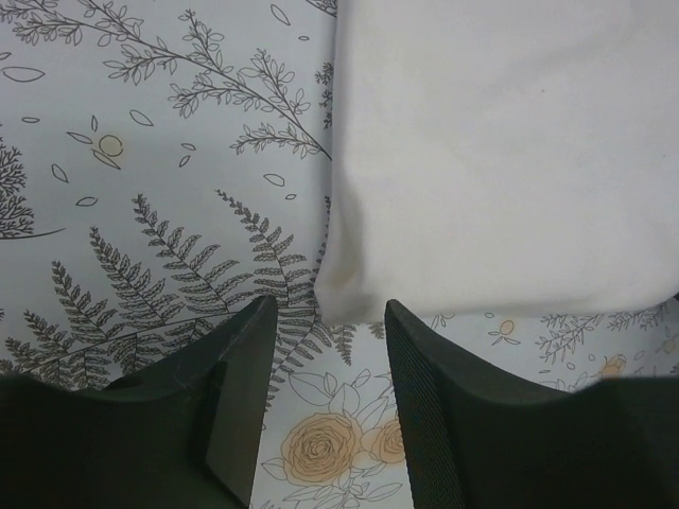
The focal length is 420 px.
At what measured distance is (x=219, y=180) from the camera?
15.7cm

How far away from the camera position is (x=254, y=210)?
0.536ft

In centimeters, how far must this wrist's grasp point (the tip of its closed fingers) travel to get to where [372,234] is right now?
3.4

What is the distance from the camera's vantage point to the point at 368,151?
0.159m

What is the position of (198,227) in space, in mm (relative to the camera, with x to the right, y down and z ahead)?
(-50, -12, 159)

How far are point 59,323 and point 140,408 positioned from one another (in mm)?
128

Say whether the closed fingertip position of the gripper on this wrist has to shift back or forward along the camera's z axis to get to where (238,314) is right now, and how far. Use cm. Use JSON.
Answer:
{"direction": "back", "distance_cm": 2.5}

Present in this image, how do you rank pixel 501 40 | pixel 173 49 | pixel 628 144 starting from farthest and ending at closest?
pixel 628 144, pixel 501 40, pixel 173 49

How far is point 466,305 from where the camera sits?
178 millimetres

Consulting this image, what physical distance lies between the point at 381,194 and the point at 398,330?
60mm

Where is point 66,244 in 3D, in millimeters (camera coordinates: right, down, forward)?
(-94, -5, 146)

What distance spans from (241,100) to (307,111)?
25 mm

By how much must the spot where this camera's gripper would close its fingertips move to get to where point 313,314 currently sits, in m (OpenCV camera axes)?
(-0.006, 0.006, 0.032)

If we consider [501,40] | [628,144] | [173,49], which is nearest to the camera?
[173,49]

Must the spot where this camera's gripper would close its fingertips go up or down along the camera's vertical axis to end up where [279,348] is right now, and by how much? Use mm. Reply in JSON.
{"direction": "down", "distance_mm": 21}

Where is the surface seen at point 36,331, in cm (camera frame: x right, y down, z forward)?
(-10.7, 2.7, 15.0)

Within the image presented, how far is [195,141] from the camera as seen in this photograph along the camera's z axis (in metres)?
0.151

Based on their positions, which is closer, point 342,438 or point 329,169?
point 329,169

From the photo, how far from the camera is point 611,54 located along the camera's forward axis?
0.581ft

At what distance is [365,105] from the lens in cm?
15.8

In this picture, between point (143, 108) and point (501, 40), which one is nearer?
point (143, 108)

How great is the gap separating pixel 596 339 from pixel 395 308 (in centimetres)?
17.2

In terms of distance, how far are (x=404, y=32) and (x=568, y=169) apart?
0.093 meters

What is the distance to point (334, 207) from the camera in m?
0.166

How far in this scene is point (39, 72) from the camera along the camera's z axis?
0.436 ft

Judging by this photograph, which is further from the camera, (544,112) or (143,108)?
(544,112)
